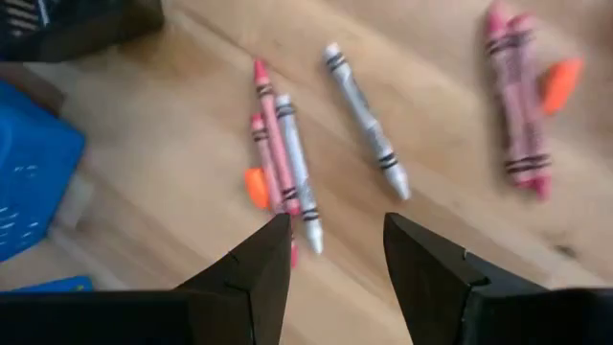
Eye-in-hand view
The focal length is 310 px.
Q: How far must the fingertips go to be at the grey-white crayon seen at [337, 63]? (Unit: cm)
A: About 10.3 cm.
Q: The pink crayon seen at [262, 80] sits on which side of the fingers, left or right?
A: Left.
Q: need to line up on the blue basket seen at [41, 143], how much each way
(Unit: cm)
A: Left: 16.4 cm and up: 1.0 cm.
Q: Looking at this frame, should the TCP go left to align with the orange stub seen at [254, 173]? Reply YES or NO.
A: YES.
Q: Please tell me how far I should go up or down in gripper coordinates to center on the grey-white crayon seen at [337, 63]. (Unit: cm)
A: Up: 5.2 cm.
